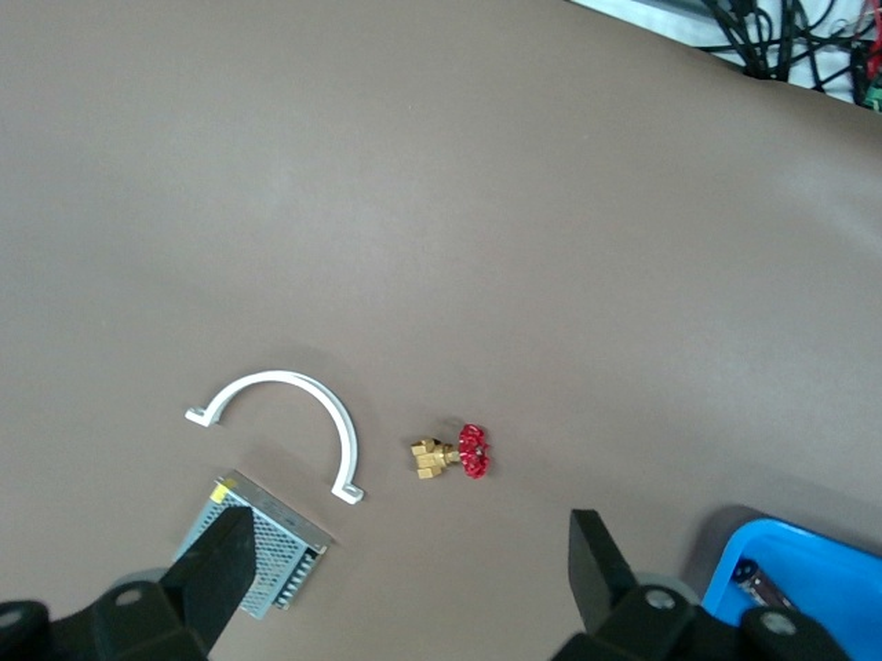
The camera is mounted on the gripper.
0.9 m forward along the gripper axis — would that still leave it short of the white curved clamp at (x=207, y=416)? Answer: no
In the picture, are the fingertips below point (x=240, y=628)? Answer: no
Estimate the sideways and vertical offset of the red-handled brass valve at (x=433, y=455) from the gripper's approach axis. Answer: 0.2 cm left and 8.6 cm down
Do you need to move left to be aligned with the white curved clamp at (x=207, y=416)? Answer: yes
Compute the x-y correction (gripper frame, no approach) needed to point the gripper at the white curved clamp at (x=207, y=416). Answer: 23.5 cm left and 5.3 cm down
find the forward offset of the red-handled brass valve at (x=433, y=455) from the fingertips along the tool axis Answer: 35.6 cm
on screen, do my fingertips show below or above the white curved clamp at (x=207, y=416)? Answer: below
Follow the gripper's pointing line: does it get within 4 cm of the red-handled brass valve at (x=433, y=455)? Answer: no
